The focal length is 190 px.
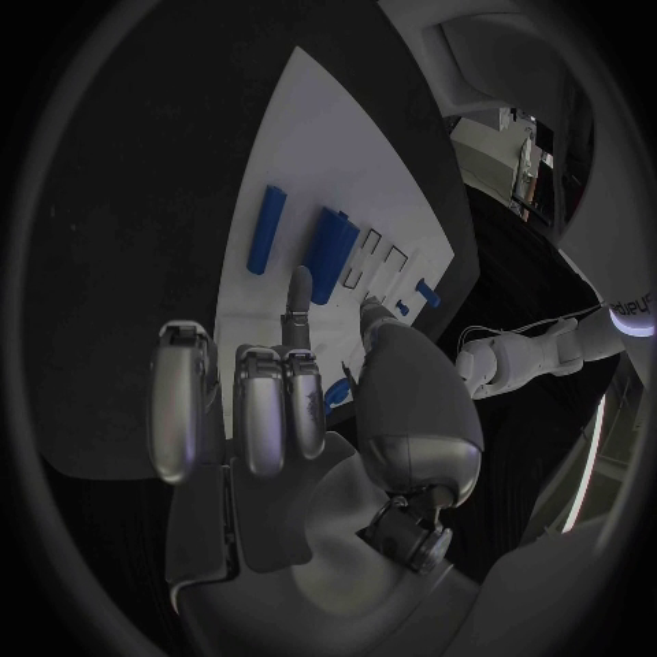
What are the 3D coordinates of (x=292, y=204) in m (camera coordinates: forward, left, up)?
(0.125, 0.024, 0.074)

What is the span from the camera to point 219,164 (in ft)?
0.286

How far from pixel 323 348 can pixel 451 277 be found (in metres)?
0.360

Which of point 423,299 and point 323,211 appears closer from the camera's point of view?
point 323,211

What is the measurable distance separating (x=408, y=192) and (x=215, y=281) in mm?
206

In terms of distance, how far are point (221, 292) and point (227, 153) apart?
82 mm

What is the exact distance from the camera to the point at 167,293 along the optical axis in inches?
4.41

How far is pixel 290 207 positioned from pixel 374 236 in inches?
3.39

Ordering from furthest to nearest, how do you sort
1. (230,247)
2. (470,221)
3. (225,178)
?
(470,221)
(230,247)
(225,178)

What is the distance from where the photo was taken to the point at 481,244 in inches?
41.75

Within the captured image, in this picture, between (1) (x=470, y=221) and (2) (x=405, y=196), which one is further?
(1) (x=470, y=221)

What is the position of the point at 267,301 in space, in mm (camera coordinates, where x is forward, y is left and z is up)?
(162, 51, 19)

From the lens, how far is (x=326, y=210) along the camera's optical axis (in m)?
0.125

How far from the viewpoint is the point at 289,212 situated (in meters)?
0.127

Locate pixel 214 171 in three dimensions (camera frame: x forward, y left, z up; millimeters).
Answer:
(88, 69, 79)

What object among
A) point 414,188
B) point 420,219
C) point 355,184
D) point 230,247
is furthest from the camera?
point 420,219

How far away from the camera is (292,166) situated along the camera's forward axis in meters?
0.108

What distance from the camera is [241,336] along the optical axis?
0.501ft

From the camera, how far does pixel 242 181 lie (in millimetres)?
98

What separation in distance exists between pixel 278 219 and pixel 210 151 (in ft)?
0.192

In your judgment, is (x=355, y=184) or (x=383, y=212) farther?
(x=383, y=212)

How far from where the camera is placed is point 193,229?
3.95 inches

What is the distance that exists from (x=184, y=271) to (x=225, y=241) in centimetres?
3.7
